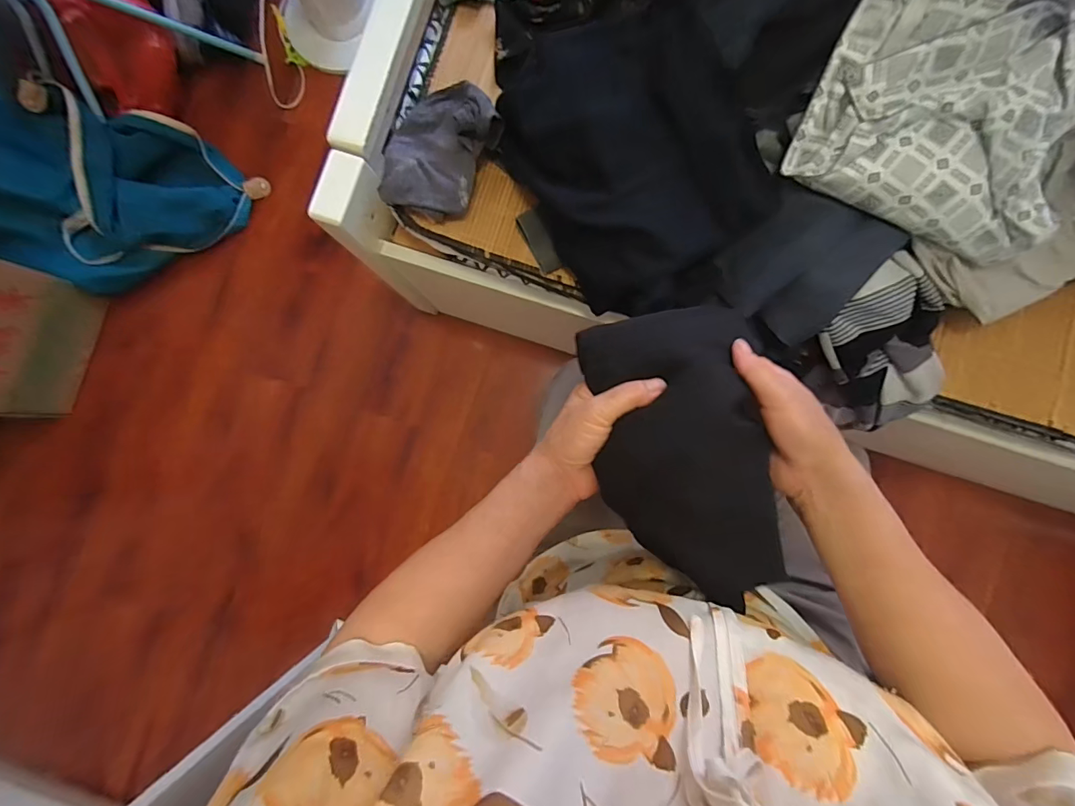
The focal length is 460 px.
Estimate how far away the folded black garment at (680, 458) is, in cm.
36.2
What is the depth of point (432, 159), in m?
0.587
